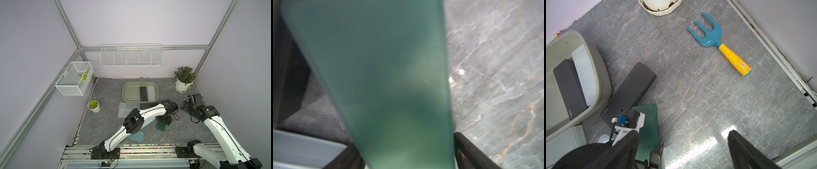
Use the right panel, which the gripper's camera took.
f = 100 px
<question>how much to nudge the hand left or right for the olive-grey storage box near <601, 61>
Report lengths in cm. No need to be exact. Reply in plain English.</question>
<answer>I need to move sideways to line up with the olive-grey storage box near <601, 61>, and the move is 27 centimetres left.</answer>
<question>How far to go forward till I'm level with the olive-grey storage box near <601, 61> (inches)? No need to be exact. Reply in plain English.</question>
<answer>Along the tool axis, the olive-grey storage box near <601, 61> sits beyond the tool tip by 10 inches.</answer>
